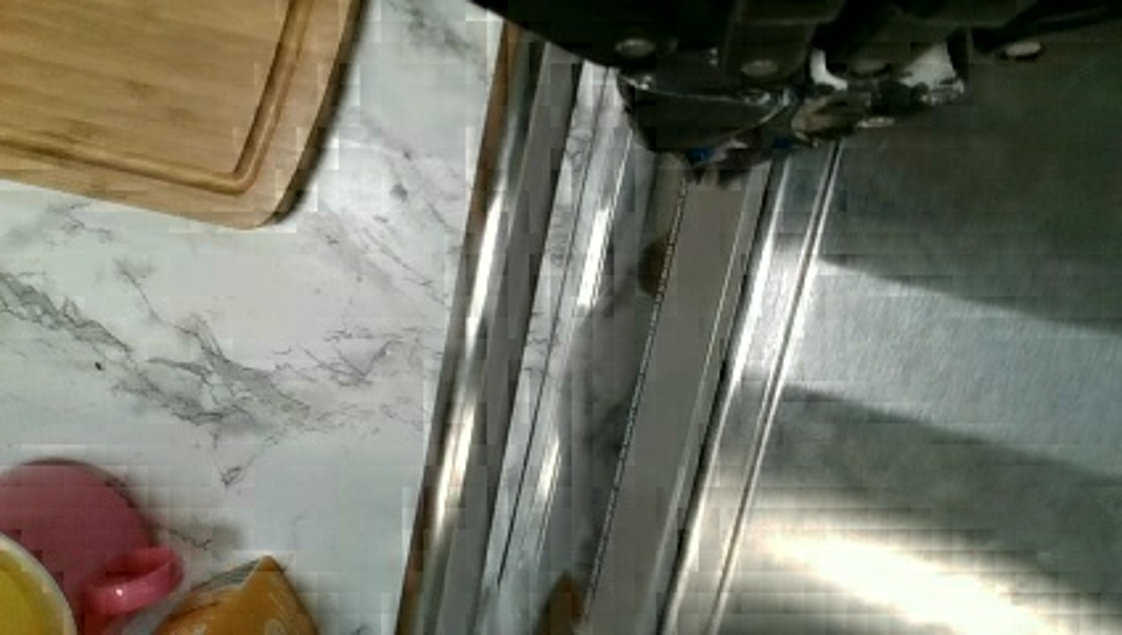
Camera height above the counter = 39.4 cm
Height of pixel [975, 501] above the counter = 21.5 cm
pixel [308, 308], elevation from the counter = 0.0 cm
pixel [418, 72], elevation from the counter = 0.0 cm
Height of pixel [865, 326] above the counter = 21.0 cm
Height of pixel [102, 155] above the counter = 1.7 cm
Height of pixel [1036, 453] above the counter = 21.5 cm
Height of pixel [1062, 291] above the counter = 21.0 cm
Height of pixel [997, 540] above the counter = 21.6 cm
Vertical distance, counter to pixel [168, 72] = 1.7 cm
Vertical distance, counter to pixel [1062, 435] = 21.4 cm
